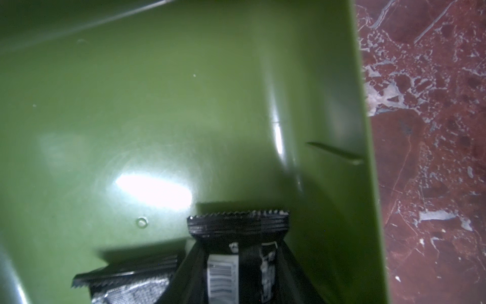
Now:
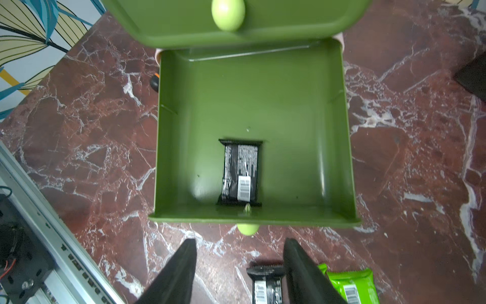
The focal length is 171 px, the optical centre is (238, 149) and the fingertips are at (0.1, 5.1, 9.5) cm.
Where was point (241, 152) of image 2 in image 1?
[133, 298]
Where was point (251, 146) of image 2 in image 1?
[154, 278]
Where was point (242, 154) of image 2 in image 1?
[136, 301]
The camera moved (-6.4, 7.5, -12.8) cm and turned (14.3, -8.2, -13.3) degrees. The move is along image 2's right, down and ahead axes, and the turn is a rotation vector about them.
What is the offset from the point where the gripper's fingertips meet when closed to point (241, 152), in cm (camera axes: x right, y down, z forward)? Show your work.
Same point in image 1: (133, 298)
Lens distortion: small
Corrected for the turn = (133, 298) rotated by (-14.3, 8.2, 13.3) degrees = (101, 338)
Shift in y = 338 − 152 = 186 px
Pixels from centre = 338 − 149 = 189 px
Depth = (focal length × move down − pixels from centre × move ahead) ÷ shift = (171 × 7.5 − 189 × (-12.8)) ÷ 186 = (1282.5 − (-2419.2)) ÷ 186 = 3701.7 ÷ 186 = 19.9 cm
Right of the camera = (x − centre x) × depth ÷ focal length = (241 − 238) × 19.9 ÷ 171 = 0.3 cm
Down from the camera = (y − centre y) × depth ÷ focal length = (152 − 149) × 19.9 ÷ 171 = 0.3 cm
Offset = (right, down, depth) − fingertips = (0.3, 0.3, 19.9) − (0.1, 5.1, 9.5) = (0.2, -4.8, 10.4) cm
Between the fingers? no
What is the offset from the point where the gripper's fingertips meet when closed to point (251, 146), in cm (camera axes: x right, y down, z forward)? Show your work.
Same point in image 1: (154, 278)
Lens distortion: small
Corrected for the turn = (154, 278) rotated by (-14.3, 8.2, 13.3) degrees = (131, 320)
Shift in y = 320 − 146 = 174 px
Pixels from centre = 320 − 149 = 171 px
Depth = (focal length × move down − pixels from centre × move ahead) ÷ shift = (171 × 7.5 − 171 × (-12.8)) ÷ 174 = (1282.5 − (-2188.8)) ÷ 174 = 3471.3 ÷ 174 = 19.9 cm
Right of the camera = (x − centre x) × depth ÷ focal length = (251 − 238) × 19.9 ÷ 171 = 1.5 cm
Down from the camera = (y − centre y) × depth ÷ focal length = (146 − 149) × 19.9 ÷ 171 = -0.3 cm
Offset = (right, down, depth) − fingertips = (1.5, -0.3, 19.9) − (0.1, 5.1, 9.5) = (1.4, -5.4, 10.4) cm
Between the fingers? no
